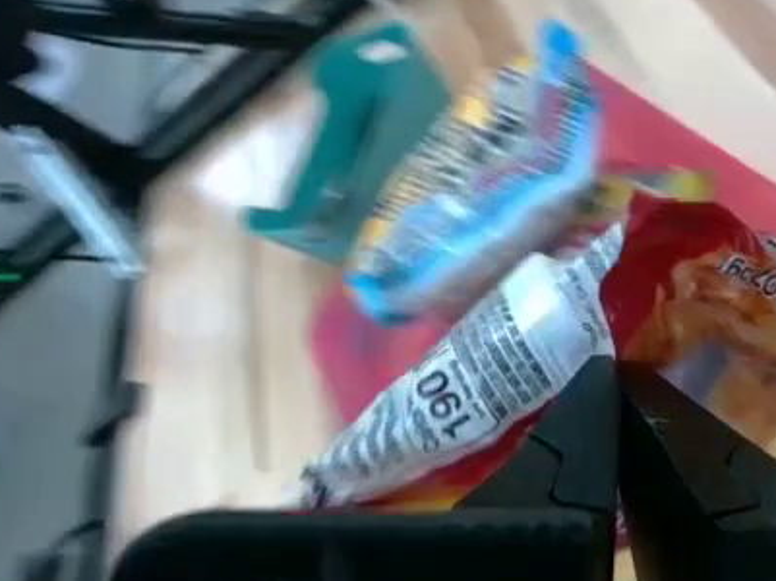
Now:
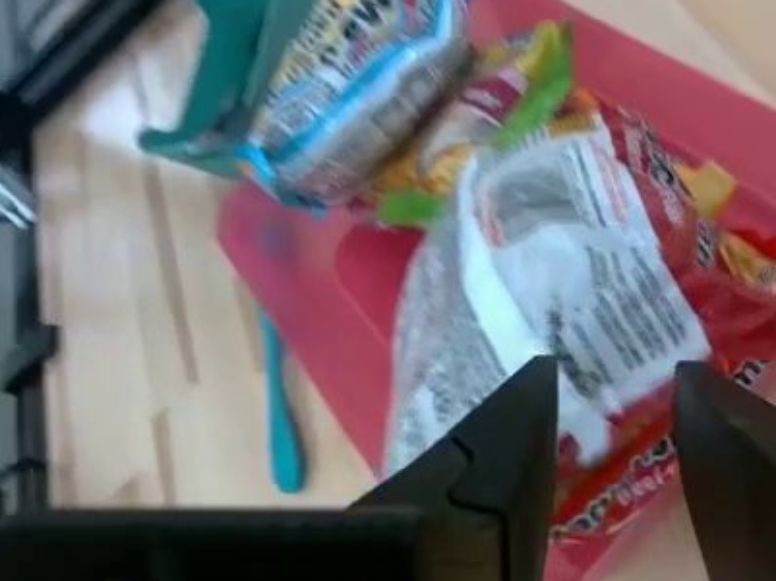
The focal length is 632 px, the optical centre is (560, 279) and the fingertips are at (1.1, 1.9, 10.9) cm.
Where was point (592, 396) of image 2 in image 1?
out of view
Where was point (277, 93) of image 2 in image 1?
[391, 209]
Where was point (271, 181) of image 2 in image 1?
[377, 312]
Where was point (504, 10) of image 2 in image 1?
[622, 130]
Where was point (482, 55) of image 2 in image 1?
[605, 188]
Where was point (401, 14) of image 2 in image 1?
[534, 145]
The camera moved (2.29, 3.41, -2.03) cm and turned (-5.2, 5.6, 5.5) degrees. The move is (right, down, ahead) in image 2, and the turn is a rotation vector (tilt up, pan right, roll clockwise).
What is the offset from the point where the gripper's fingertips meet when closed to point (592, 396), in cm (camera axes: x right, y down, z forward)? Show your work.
Match in image 1: out of view, so can't triangulate
Depth by eye ≈ 13.1 cm
Right of the camera = (x - centre x) × depth / focal length = (592 - 560) × 13.1 / 632 = 0.7 cm
Down from the camera = (y - centre y) × depth / focal length = (396 - 279) × 13.1 / 632 = 2.4 cm
From the fingertips = (right, down, depth) - fingertips = (0.7, 2.4, 13.1) - (1.1, 1.9, 10.9) = (-0.4, 0.5, 2.2) cm
Between the fingers? no
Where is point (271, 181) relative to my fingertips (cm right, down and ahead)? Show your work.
Match in image 1: (377, 312)
Lens distortion: small
Corrected for the turn = (377, 312) rotated by (5.2, -5.6, -5.5) degrees = (310, 276)
Parallax in y = 276 - 181 = 95 px
Pixels from centre = 276 - 279 = -3 px
Depth = (focal length × move down - pixels from centre × move ahead) / parallax = (632 × 3.41 - (-3) × (-2.03)) / 95 = (2155.12 - 6.09) / 95 = 2149.03 / 95 = 22.6 cm
Right of the camera = (x - centre x) × depth / focal length = (271 - 560) × 22.6 / 632 = -10.3 cm
Down from the camera = (y - centre y) × depth / focal length = (181 - 279) × 22.6 / 632 = -3.5 cm
From the fingertips = (right, down, depth) - fingertips = (-10.3, -3.5, 22.6) - (1.1, 1.9, 10.9) = (-11.4, -5.4, 11.7) cm
Between the fingers? no
